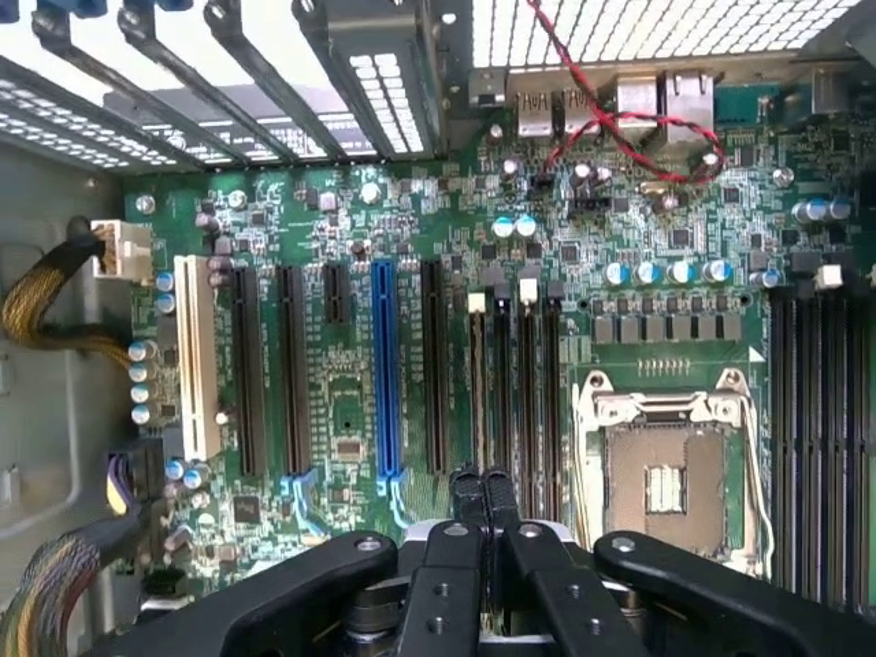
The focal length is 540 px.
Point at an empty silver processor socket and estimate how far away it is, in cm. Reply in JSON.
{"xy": [665, 472], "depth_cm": 22.8}
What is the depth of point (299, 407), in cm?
23.4
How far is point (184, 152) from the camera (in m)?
0.212
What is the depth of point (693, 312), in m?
0.224
